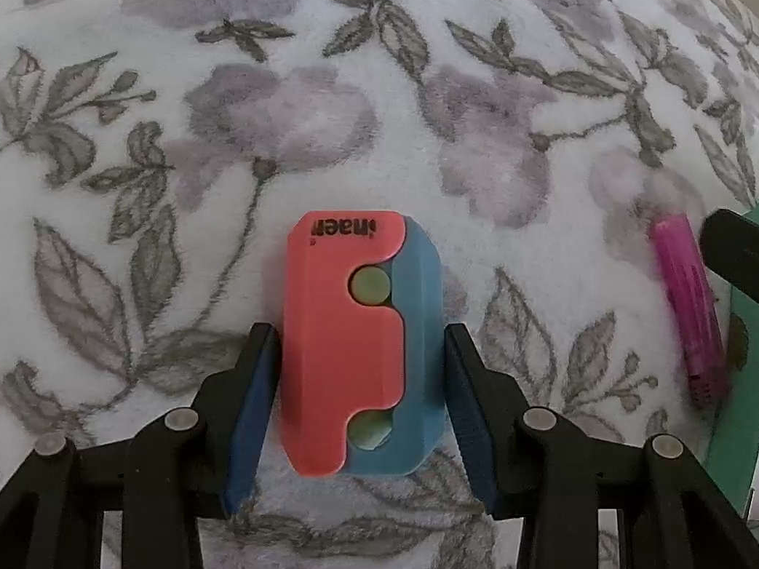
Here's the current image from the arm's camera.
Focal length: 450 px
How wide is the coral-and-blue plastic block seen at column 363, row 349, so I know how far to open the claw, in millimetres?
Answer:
42 millimetres, roughly.
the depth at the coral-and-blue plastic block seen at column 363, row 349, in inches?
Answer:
4.2 inches, roughly.
